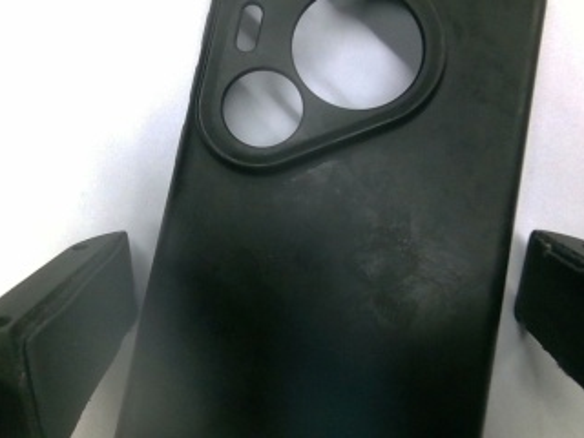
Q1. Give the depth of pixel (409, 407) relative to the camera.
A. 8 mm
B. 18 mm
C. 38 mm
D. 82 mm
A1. D. 82 mm

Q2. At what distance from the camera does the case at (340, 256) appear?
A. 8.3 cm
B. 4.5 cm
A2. A. 8.3 cm

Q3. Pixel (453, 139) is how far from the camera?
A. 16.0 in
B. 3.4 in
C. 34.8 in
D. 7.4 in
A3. B. 3.4 in

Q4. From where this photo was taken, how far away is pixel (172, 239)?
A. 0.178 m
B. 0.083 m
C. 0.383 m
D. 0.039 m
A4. B. 0.083 m

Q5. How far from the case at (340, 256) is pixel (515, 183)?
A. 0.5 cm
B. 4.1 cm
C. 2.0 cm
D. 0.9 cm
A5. B. 4.1 cm

